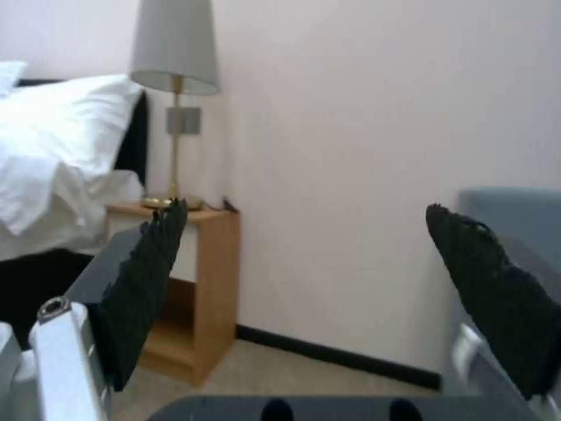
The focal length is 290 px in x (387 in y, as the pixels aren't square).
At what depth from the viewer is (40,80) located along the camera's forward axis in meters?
1.495

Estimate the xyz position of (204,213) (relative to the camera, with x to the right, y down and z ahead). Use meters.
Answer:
(-0.278, 0.000, 1.039)

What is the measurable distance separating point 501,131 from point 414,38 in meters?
0.377

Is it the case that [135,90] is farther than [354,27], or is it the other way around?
[135,90]

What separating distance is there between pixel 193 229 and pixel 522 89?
3.690 feet

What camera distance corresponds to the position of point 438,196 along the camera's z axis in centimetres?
102.0

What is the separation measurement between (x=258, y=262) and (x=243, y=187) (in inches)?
9.92

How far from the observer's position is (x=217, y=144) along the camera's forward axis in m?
1.265

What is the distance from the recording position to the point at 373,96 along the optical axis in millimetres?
1063

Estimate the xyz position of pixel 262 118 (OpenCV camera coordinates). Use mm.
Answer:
(-77, -299, 1198)

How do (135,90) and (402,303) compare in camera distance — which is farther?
(135,90)

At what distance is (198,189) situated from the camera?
1.300 m

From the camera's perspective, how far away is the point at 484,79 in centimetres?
95.4

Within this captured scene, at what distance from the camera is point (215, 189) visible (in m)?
1.276

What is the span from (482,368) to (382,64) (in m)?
0.795

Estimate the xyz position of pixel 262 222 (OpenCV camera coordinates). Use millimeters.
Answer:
(-79, 28, 1221)

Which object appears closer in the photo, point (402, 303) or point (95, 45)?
point (402, 303)

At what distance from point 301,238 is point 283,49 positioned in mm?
584

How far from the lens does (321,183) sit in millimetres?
1140

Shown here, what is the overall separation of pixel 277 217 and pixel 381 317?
0.505 meters

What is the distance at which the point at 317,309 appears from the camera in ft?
3.841
